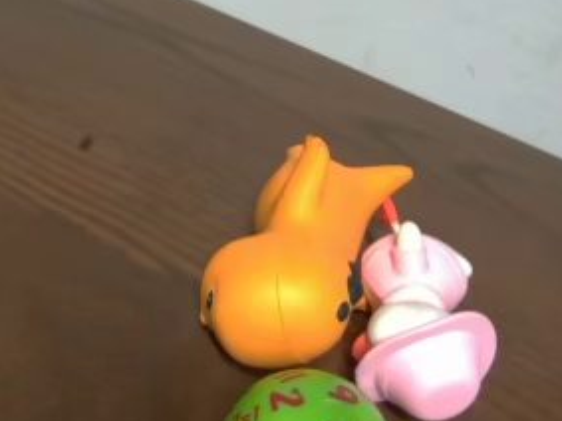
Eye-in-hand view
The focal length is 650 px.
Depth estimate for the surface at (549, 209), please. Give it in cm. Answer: I'd say 52.7 cm.
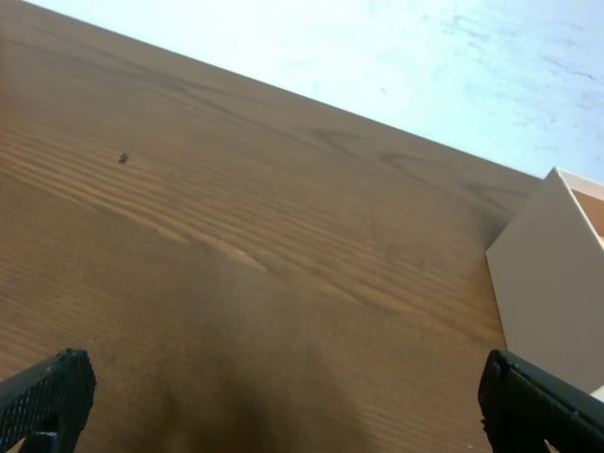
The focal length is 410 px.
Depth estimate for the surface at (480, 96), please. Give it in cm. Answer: I'd say 54.5 cm.
